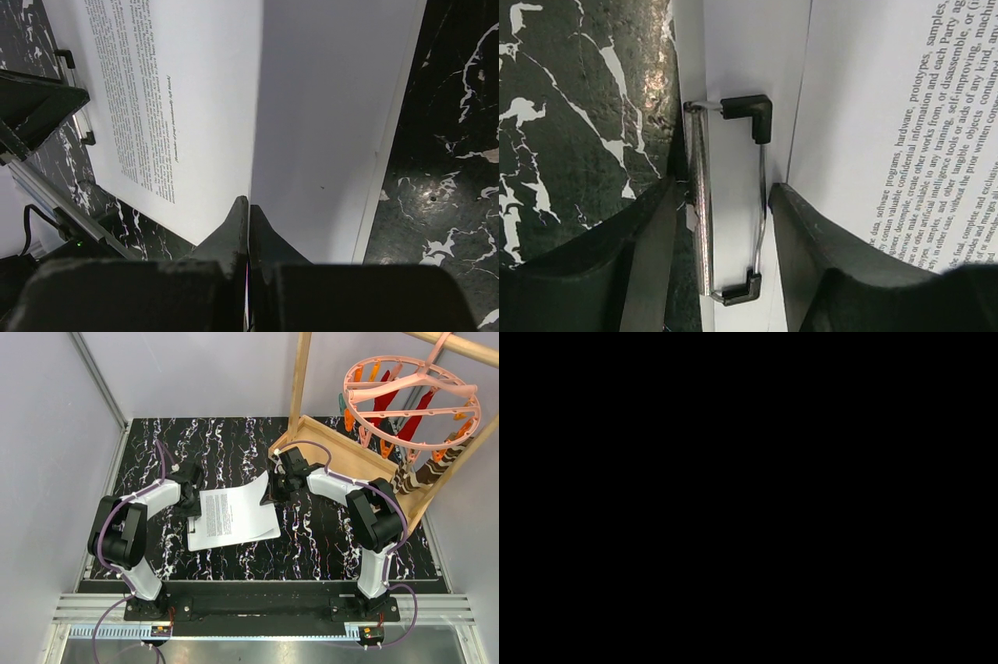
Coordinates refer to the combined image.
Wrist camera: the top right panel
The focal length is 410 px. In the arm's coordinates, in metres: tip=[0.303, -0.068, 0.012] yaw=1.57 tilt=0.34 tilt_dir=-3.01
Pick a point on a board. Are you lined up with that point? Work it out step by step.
Board: pixel (741, 41)
Where the gripper would land: (726, 192)
Error right in the picture ≈ 0.004 m
Error up in the picture ≈ 0.057 m
Picture right, in the arm's axes = (cos(yaw), sin(yaw)) = (cos(1.57), sin(1.57)) = (0.001, 1.000)
Picture up, in the arm's axes = (-sin(yaw), cos(yaw)) = (-1.000, 0.001)
Move = error right · picture right + error up · picture up = 0.004 · (0.001, 1.000) + 0.057 · (-1.000, 0.001) = (-0.057, 0.004) m
Goal = tip + move = (0.303, -0.068) + (-0.057, 0.004) = (0.246, -0.064) m
Length of the move = √((-0.057)² + 0.004²) = 0.057 m
Lined up (within 0.02 m)? 0.057 ≥ 0.02, so no
